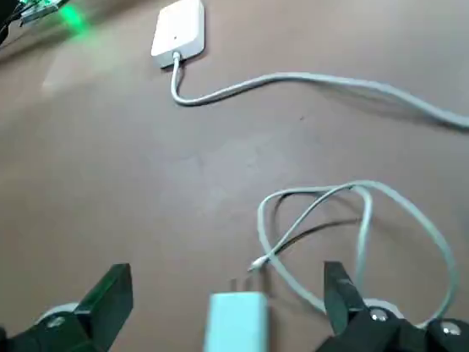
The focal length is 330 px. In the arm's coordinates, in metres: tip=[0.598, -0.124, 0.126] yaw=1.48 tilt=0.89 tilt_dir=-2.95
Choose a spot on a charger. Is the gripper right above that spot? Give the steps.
Charger: pixel (237, 318)
Where the gripper would land: (292, 328)
Offset right in the image ≈ -0.035 m
Offset up in the image ≈ 0.004 m
Image right, in the arm's axes = (cos(yaw), sin(yaw)) = (cos(1.48), sin(1.48)) = (0.091, 0.996)
Image up, in the arm's axes = (-sin(yaw), cos(yaw)) = (-0.996, 0.091)
Move = offset right × image right + offset up × image up = -0.035 × (0.091, 0.996) + 0.004 × (-0.996, 0.091) = (-0.007, -0.034) m
Goal = tip + move = (0.598, -0.124) + (-0.007, -0.034) = (0.591, -0.158) m
Length of the move = √((-0.007)² + (-0.034)²) = 0.035 m
Lined up (within 0.02 m)? 0.035 ≥ 0.02, so no
